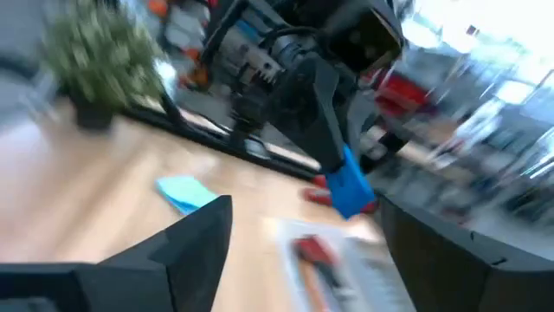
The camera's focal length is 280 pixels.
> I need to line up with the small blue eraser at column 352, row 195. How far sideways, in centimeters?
right 2.7
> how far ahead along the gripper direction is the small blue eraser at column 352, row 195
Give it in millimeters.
31
